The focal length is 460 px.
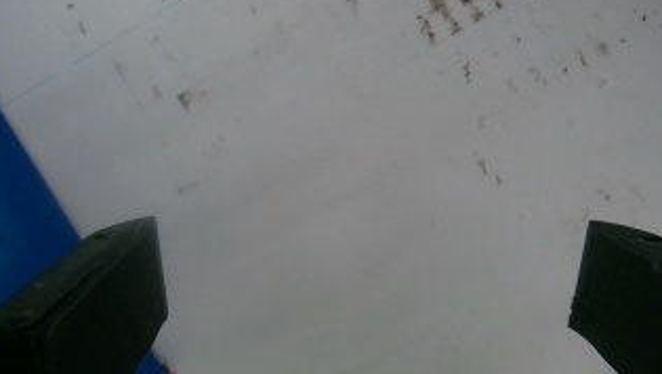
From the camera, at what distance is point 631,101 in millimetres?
217

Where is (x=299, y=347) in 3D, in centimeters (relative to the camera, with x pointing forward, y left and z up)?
(22.3, 1.6, -8.0)

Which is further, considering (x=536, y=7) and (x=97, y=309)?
(x=536, y=7)

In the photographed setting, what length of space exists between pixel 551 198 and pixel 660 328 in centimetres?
16.0

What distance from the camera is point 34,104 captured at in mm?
215

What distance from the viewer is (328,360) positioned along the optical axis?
0.732 ft

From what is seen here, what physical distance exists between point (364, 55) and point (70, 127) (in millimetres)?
144

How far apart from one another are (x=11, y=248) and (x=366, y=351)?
0.161 meters

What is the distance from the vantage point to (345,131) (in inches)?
8.55

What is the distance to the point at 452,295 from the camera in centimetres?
22.2

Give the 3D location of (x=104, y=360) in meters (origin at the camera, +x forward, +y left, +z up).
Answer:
(0.072, 0.037, -0.028)

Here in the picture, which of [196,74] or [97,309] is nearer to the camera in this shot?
[97,309]

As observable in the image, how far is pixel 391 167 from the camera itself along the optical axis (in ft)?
0.716

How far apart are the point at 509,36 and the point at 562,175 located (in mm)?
70

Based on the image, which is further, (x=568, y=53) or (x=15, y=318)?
(x=568, y=53)

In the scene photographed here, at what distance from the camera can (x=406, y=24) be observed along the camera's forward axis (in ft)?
0.705

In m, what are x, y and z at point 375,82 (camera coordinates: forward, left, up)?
(0.216, -0.020, 0.048)

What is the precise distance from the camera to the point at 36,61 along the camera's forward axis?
21.5cm

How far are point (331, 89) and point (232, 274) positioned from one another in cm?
10.1

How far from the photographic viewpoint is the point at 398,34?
0.215m

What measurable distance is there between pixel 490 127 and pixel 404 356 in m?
0.119
